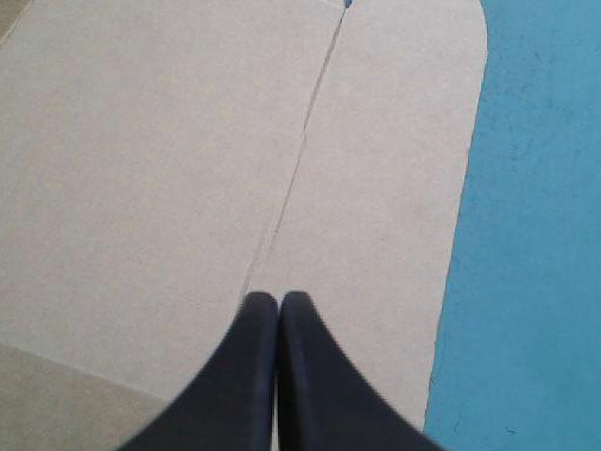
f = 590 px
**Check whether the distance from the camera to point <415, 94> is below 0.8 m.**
Yes

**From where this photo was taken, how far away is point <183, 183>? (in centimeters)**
32.7

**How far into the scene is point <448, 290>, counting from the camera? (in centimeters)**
32.9

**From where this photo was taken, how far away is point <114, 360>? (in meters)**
0.282

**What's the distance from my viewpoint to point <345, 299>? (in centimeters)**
31.6

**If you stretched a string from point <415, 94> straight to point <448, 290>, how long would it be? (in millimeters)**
131

